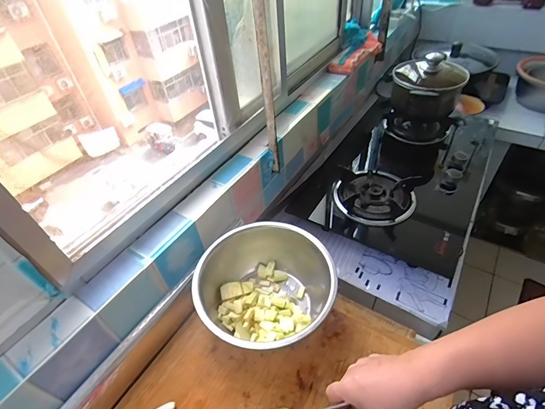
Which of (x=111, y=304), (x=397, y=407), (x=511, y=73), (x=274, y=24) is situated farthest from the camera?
(x=511, y=73)

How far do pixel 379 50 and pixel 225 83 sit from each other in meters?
0.779

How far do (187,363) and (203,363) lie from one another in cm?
2.7

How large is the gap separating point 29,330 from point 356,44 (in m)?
1.167

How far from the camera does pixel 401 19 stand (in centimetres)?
131.1

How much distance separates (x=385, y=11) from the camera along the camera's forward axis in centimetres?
110.6

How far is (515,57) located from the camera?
1429 millimetres

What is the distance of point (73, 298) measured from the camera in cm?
46.0

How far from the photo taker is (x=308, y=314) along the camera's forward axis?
587 millimetres

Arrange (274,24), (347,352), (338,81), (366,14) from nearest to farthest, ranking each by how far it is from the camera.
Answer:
(347,352) < (274,24) < (338,81) < (366,14)

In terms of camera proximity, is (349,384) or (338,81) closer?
(349,384)

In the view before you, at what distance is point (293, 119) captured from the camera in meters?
0.830

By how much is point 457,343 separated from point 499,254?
1.585m

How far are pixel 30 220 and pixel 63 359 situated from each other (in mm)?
193

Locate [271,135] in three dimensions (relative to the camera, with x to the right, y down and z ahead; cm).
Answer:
(-0.3, -14.6, 66.9)

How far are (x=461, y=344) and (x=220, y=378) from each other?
37.0 cm

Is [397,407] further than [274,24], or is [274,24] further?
[274,24]

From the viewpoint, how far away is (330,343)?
55.0 cm

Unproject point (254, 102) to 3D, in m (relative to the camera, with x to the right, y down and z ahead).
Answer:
(-0.040, -0.221, 0.689)

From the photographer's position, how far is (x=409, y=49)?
159.4 centimetres

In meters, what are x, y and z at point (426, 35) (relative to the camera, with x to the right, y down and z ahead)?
(0.870, -0.955, 1.789)

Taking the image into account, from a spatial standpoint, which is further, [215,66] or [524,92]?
[524,92]

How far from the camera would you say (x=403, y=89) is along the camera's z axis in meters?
0.948
